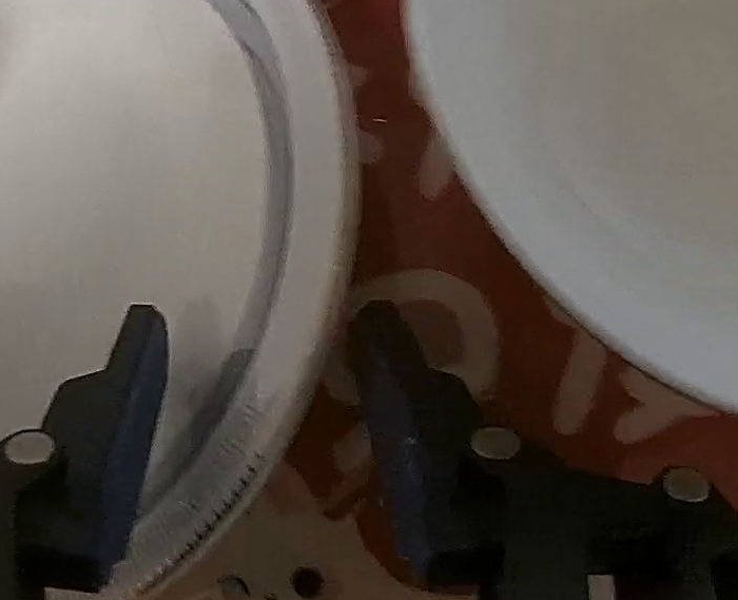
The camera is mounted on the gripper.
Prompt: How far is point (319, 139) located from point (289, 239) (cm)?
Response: 2.1cm

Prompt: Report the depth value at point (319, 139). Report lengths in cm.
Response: 12.3cm

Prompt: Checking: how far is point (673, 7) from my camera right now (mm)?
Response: 120mm

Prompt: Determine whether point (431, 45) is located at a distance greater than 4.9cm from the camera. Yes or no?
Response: Yes

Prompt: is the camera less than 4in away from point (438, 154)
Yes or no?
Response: No

